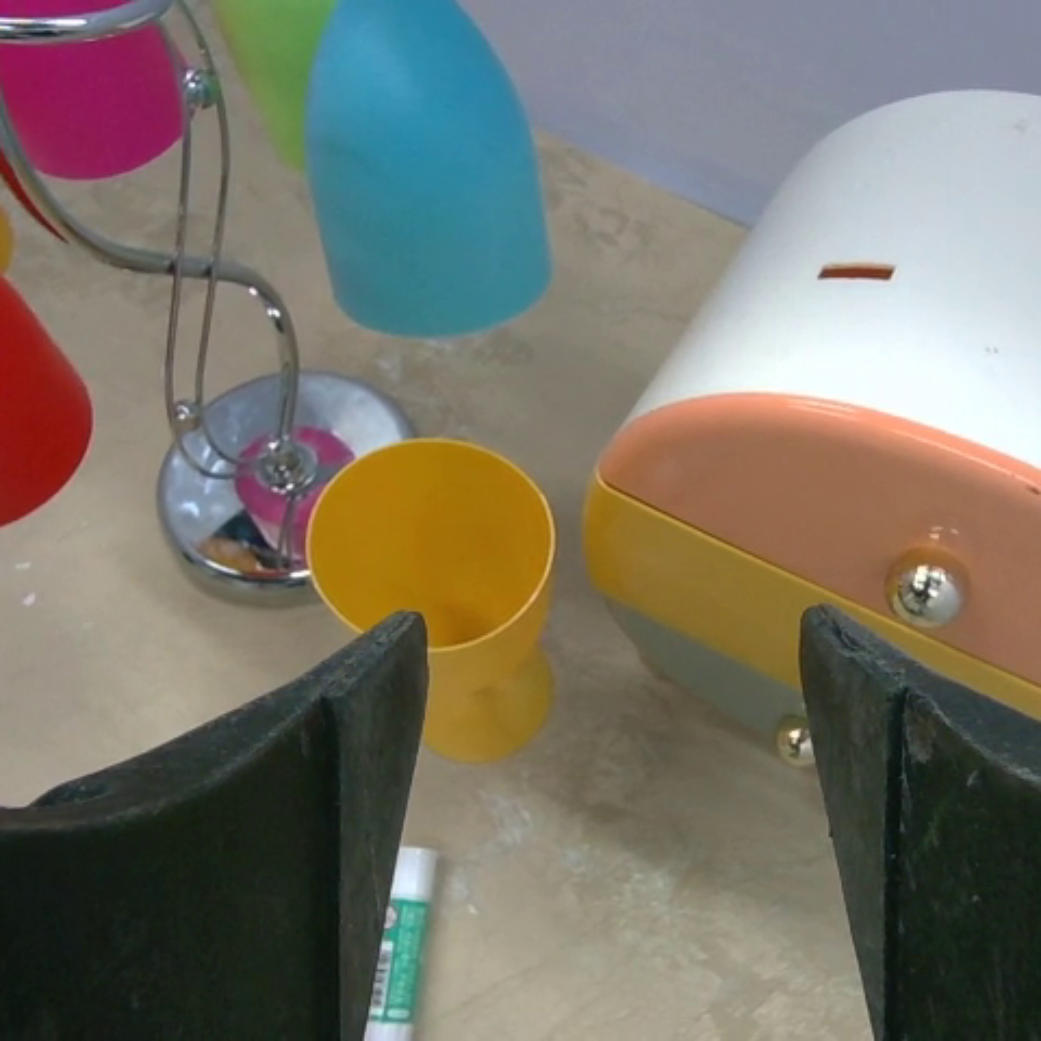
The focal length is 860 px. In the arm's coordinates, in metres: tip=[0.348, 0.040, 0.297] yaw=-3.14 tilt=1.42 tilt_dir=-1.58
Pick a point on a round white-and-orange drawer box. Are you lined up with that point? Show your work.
Round white-and-orange drawer box: pixel (972, 406)
Where the gripper would land if it went straight down: (585, 874)
Gap right in the picture: about 0.094 m
Gap up in the picture: about 0.075 m
Picture right, in the arm's axes = (cos(yaw), sin(yaw)) = (cos(-3.14), sin(-3.14)) = (-1.000, -0.002)
Picture up, in the arm's axes = (-sin(yaw), cos(yaw)) = (0.002, -1.000)
Move = gap right * picture right + gap up * picture up = 0.094 * (-1.000, -0.002) + 0.075 * (0.002, -1.000) = (-0.094, -0.075) m
Goal = tip + move = (0.348, 0.040) + (-0.094, -0.075) = (0.254, -0.035) m
Length of the move = sqrt((-0.094)^2 + (-0.075)^2) = 0.120 m
Lined up (within 0.02 m)? 0.120 >= 0.02, so no
